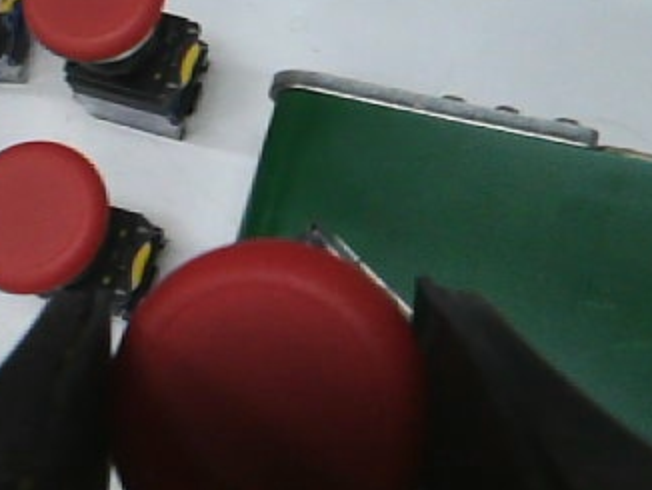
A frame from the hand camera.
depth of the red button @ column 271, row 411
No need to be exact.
11 centimeters
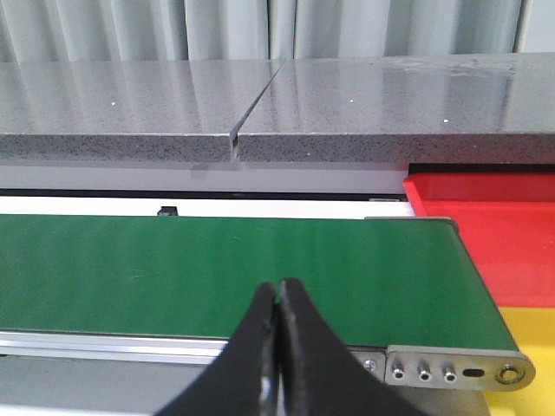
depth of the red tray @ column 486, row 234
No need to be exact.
48 centimeters
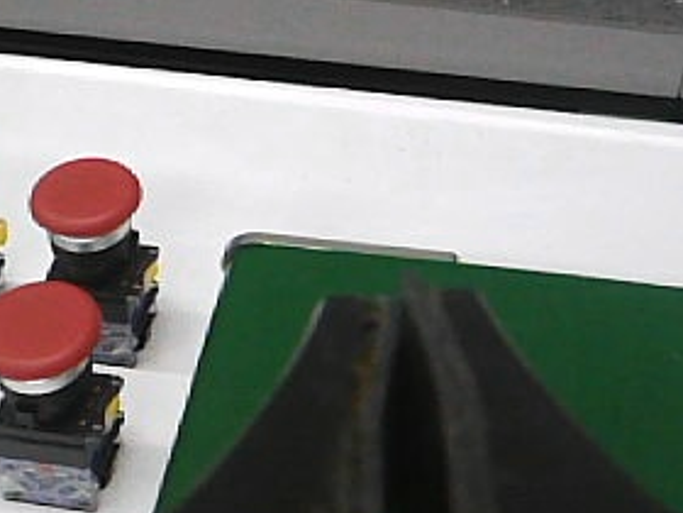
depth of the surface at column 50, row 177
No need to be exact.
43 centimeters
